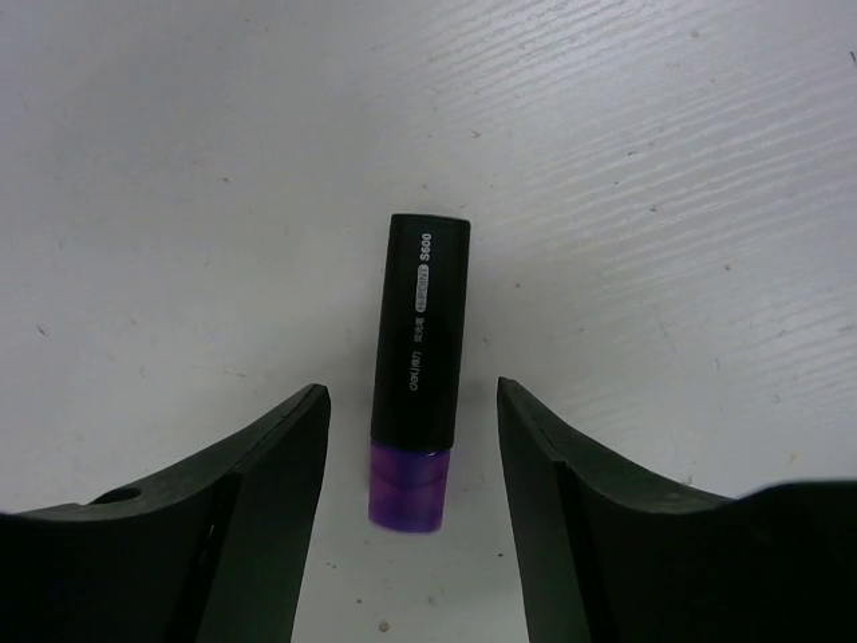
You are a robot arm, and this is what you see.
Estimate the physical length of the marker seen at <418, 367> from the picture. Tell me briefly.
Somewhere around 104 mm.
Not the length, the width: how wide is the marker seen at <418, 367>? Tell me briefly.
Around 26 mm, I'd say.
How far off is the marker seen at <418, 367> from whoever took this picture? Answer in a sentence.
Its depth is about 163 mm.
